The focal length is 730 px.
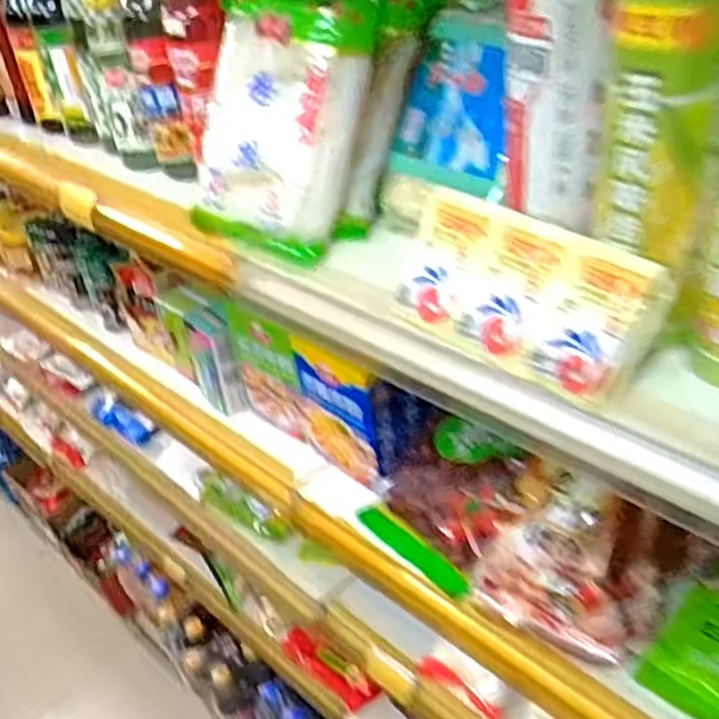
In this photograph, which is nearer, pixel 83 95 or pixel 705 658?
pixel 705 658

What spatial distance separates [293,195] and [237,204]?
53 millimetres

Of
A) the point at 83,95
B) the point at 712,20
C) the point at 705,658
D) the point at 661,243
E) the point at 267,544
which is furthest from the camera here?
the point at 267,544

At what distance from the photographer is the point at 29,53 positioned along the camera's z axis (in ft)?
2.808

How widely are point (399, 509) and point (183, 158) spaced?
402mm

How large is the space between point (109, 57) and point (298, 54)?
27.0 cm

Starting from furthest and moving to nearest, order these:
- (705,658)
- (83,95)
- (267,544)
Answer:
(267,544) → (83,95) → (705,658)

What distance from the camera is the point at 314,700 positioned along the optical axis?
3.492 feet

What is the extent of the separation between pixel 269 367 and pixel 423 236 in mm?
333

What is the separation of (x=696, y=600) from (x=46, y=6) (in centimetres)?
85.5

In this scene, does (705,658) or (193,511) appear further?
(193,511)

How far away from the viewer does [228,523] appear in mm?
989

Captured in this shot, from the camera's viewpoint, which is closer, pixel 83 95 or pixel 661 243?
pixel 661 243

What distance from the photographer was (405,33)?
58.6 cm

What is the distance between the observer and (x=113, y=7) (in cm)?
69.7

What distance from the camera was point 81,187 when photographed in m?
0.766

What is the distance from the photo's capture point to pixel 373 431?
2.240 feet

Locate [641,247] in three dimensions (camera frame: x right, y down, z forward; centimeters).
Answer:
(15.4, -6.1, 39.1)

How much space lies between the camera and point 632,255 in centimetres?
39.4

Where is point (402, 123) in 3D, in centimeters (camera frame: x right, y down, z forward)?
(3.4, -18.3, 57.5)

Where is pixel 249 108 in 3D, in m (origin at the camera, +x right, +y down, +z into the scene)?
(-0.083, -0.192, 0.574)

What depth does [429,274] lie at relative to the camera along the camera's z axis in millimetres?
489

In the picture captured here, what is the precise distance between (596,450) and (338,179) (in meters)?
0.298
